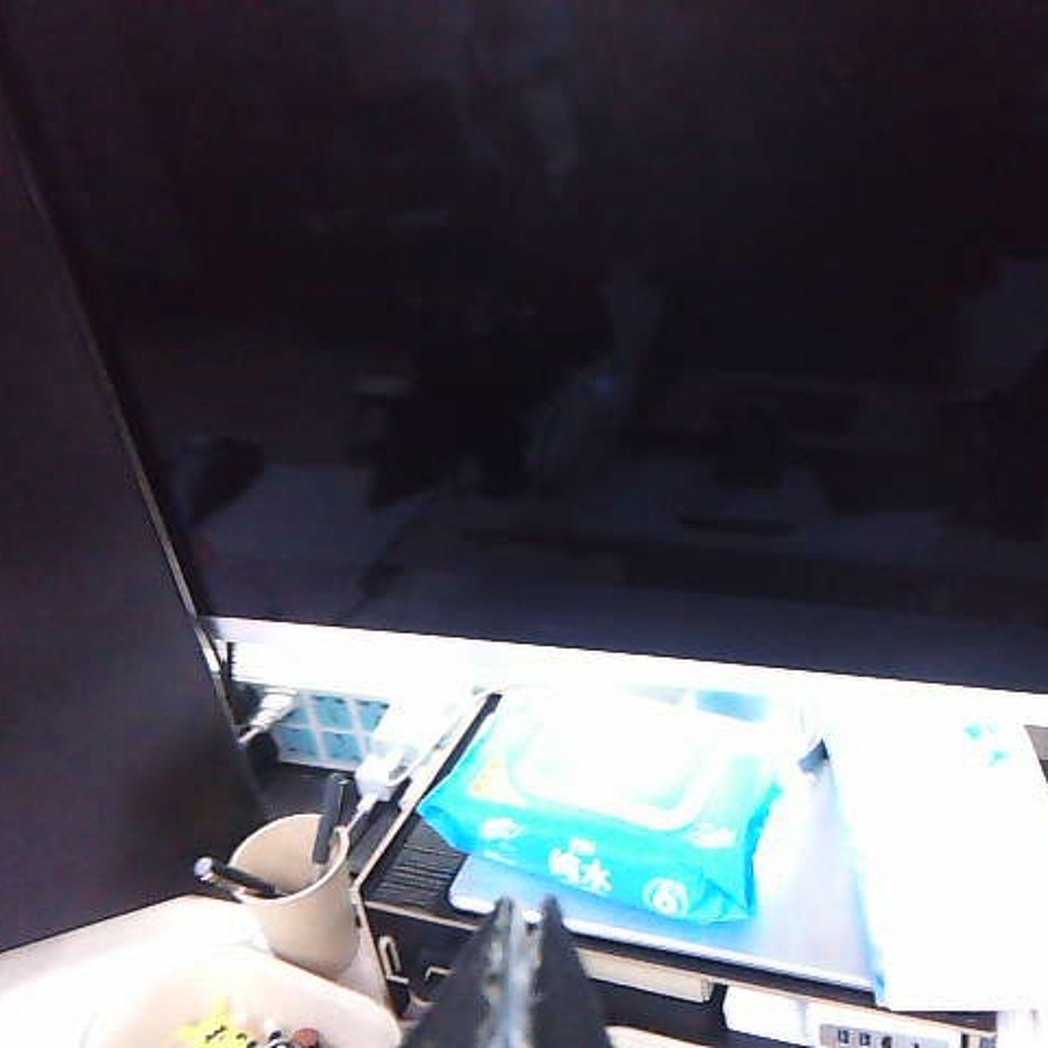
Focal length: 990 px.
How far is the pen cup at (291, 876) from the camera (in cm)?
63.1
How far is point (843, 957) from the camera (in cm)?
51.8
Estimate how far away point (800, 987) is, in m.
0.518
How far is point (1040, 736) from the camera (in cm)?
65.3
